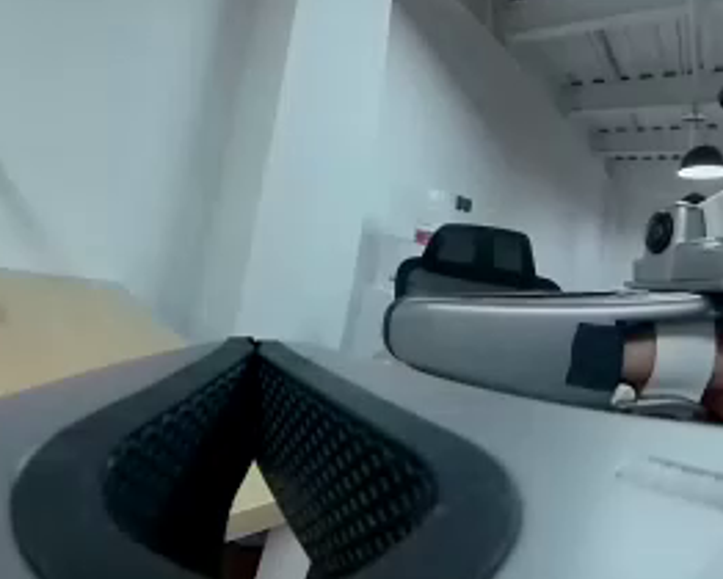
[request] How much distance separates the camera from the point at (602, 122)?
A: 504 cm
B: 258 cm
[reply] A
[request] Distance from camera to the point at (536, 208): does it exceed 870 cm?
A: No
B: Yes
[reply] A
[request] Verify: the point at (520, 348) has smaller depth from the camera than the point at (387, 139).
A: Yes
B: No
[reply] A
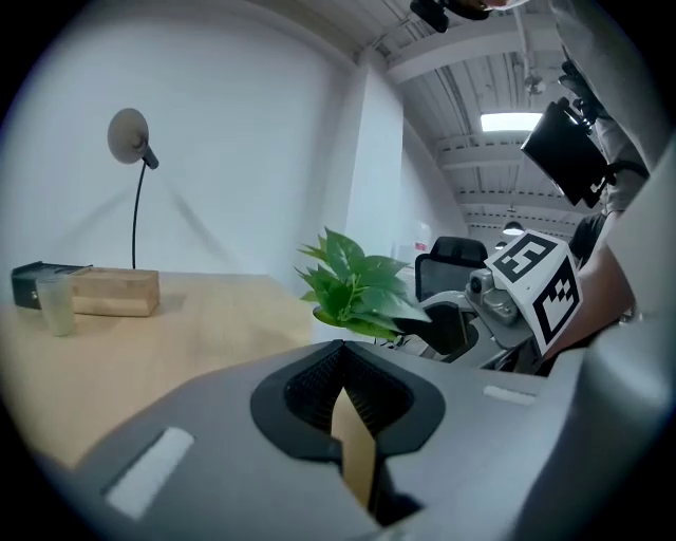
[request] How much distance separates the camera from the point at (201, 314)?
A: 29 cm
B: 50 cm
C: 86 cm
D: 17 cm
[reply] A
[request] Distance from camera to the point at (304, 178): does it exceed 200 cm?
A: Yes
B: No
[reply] B
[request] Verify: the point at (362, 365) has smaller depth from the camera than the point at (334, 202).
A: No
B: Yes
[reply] B
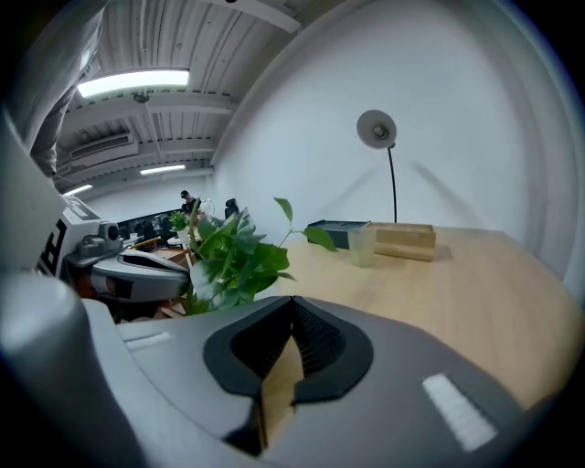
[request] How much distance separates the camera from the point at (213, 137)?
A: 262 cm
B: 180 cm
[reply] A
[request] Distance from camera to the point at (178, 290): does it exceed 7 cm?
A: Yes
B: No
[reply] A
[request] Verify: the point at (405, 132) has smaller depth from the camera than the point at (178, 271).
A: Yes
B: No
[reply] B
